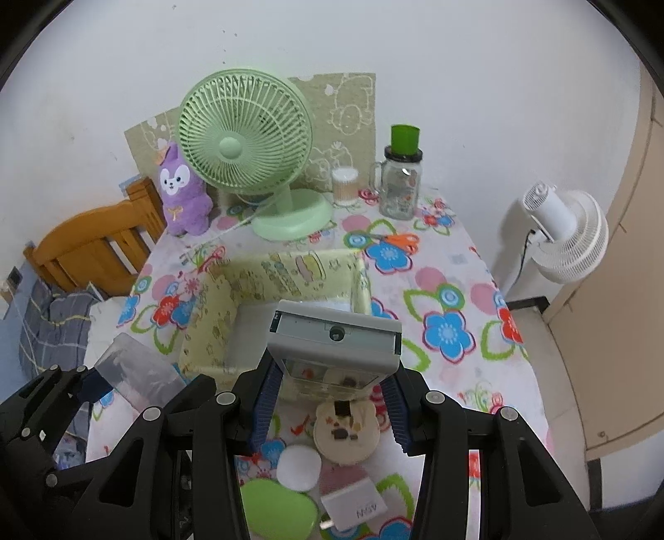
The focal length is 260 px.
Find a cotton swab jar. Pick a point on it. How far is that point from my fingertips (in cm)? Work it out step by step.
Where the fingertips would meet: at (332, 355), depth ≈ 12.9 cm
Cotton swab jar: at (345, 187), depth ≈ 49.9 cm
Forward = object depth − fingertip depth = 49.9 − 12.9 = 37.0 cm
Right of the fingertips ≈ 2.9 cm
Down from the fingertips ≈ -23.6 cm
Total distance = √(forward² + right² + down²) = √(37.0² + 2.9² + (-23.6)²) = 44.0 cm
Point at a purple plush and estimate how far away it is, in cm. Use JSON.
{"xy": [183, 191], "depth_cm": 45.2}
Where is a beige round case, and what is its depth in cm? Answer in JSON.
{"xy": [347, 432], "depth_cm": 24.7}
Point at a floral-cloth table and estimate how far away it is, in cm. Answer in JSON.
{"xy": [448, 299], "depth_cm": 36.2}
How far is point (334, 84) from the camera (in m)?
0.398
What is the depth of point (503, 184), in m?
0.568
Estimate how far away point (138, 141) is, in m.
0.414
